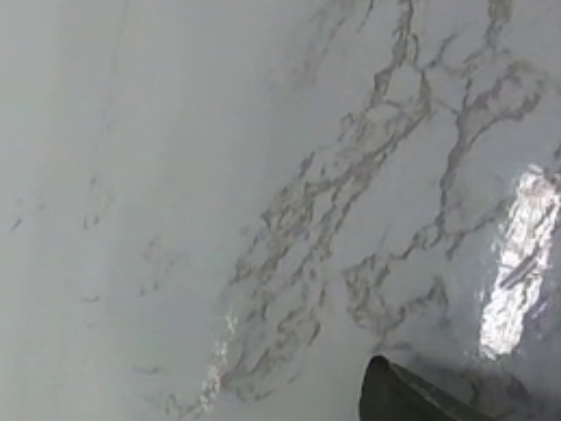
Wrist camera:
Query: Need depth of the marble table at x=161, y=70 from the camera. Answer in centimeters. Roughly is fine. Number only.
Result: 19
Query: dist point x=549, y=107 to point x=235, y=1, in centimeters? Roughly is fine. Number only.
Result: 7
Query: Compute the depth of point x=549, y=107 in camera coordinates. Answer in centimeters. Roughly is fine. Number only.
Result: 14
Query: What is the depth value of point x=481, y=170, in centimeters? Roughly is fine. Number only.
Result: 15
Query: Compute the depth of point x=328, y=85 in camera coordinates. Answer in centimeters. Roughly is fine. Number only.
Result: 17
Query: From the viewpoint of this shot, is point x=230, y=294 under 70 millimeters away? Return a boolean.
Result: False
